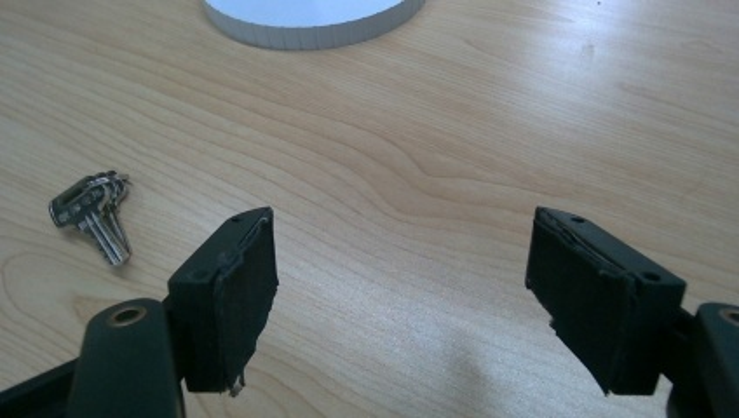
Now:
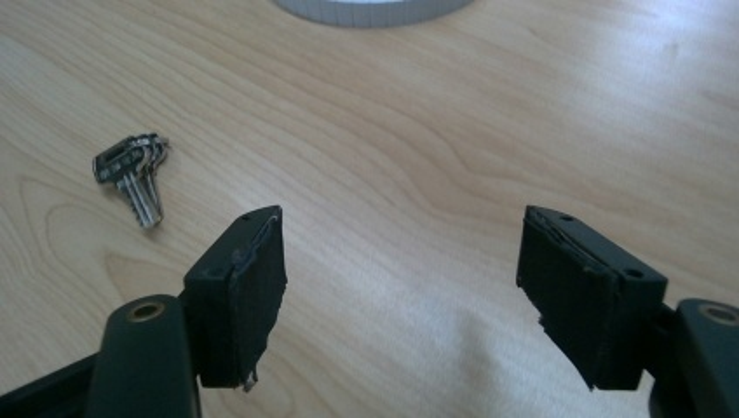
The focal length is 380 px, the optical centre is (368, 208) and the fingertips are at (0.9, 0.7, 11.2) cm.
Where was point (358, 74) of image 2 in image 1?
[311, 94]
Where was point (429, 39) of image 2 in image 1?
[375, 56]
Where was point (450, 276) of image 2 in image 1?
[421, 273]
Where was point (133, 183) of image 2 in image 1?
[96, 223]
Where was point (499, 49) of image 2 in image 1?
[440, 60]
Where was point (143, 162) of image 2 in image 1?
[104, 201]
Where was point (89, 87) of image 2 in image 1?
[35, 131]
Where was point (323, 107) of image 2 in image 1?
[281, 128]
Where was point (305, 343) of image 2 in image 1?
[290, 356]
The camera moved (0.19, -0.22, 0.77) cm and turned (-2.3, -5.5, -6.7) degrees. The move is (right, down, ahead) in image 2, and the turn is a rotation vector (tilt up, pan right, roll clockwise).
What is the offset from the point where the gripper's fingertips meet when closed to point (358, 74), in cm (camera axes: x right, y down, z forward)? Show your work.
Same point in image 1: (311, 94)
Lens distortion: small
With the camera's turn undone = (311, 94) rotated by (2.3, 5.5, 6.7) degrees = (362, 74)
Shift in x = 362 - 358 = 4 px, too small to triangulate
Depth by eye ≈ 20.7 cm
Right of the camera = (x - centre x) · depth / focal length = (358 - 368) · 20.7 / 380 = -0.5 cm
Down from the camera = (y - centre y) · depth / focal length = (74 - 208) · 20.7 / 380 = -7.3 cm
From the fingertips = (right, down, depth) - fingertips = (-0.5, -7.3, 20.7) - (0.9, 0.7, 11.2) = (-1.4, -8.0, 9.5) cm
Between the fingers? no
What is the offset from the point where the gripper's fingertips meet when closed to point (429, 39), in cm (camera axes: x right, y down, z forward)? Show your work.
Same point in image 1: (375, 56)
Lens distortion: small
With the camera's turn undone = (375, 56) rotated by (2.3, 5.5, 6.7) degrees = (431, 41)
Shift in x = 431 - 429 = 2 px, too small to triangulate
Depth by eye ≈ 22.0 cm
Right of the camera = (x - centre x) · depth / focal length = (429 - 368) · 22.0 / 380 = 3.5 cm
Down from the camera = (y - centre y) · depth / focal length = (39 - 208) · 22.0 / 380 = -9.8 cm
From the fingertips = (right, down, depth) - fingertips = (3.5, -9.8, 22.0) - (0.9, 0.7, 11.2) = (2.6, -10.5, 10.8) cm
Between the fingers? no
